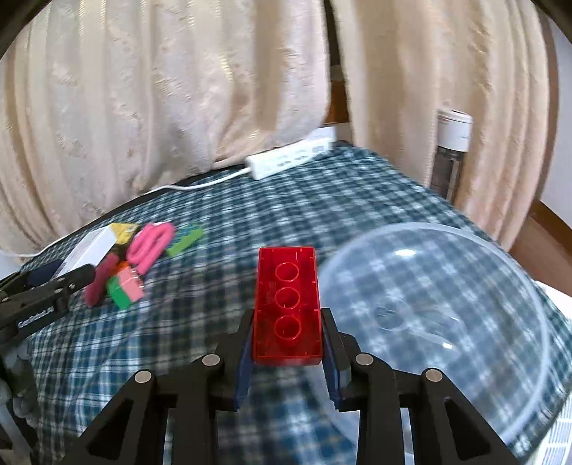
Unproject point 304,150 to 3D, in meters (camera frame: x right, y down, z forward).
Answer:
(0.037, -0.169, 0.463)

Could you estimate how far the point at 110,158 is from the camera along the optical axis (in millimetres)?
420

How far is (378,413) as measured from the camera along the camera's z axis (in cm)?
4.5

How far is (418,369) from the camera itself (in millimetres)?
135

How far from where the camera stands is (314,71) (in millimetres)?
357

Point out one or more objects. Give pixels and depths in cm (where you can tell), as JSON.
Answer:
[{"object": "white basket", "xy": [568, 406]}, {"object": "red transparent brick", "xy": [286, 302]}, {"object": "bottle", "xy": [449, 154], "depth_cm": 47.4}, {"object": "clear plastic bowl", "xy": [440, 321]}, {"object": "green-and-pink block", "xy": [125, 288], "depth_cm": 22.3}, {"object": "white power strip", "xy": [292, 158], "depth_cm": 45.9}]

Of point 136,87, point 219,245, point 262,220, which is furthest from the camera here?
point 136,87

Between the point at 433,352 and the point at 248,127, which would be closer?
the point at 433,352

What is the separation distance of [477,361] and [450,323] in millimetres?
46

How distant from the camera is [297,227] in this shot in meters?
0.297

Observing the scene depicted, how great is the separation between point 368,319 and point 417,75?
49.6cm

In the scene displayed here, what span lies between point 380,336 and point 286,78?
1.307 feet

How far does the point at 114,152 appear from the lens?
1.364 ft

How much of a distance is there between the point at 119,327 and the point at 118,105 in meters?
0.455

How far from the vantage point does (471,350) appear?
13.2cm

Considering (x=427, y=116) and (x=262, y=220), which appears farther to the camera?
(x=427, y=116)

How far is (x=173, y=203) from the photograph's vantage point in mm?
441

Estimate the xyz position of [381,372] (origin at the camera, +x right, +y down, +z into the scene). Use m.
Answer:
(0.032, 0.046, 0.063)
